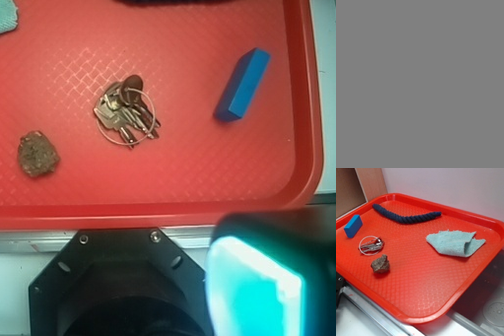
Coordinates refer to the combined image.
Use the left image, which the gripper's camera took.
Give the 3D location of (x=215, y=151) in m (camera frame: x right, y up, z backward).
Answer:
(0.042, 0.015, -0.305)

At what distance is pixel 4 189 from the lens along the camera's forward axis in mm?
259

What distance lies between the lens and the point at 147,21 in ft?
0.953

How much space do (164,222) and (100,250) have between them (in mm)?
59

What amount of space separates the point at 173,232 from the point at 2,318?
0.166 metres

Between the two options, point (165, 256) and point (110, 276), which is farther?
point (165, 256)

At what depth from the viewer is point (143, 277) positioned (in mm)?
237

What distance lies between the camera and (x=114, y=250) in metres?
0.269

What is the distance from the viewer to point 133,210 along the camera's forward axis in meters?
0.281

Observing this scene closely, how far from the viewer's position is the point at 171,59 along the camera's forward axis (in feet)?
0.970

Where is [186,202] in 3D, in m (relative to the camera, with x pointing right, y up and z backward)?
(0.017, -0.030, -0.298)

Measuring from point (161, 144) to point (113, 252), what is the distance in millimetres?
102

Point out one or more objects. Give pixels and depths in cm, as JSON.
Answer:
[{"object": "keys", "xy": [127, 109], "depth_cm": 27.8}, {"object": "rock", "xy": [37, 154], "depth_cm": 24.3}]

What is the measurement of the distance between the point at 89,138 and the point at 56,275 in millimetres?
117

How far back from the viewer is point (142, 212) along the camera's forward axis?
279 millimetres

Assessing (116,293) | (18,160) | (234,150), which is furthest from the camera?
(234,150)

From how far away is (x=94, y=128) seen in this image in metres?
0.278

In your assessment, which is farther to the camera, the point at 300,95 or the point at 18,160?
the point at 300,95
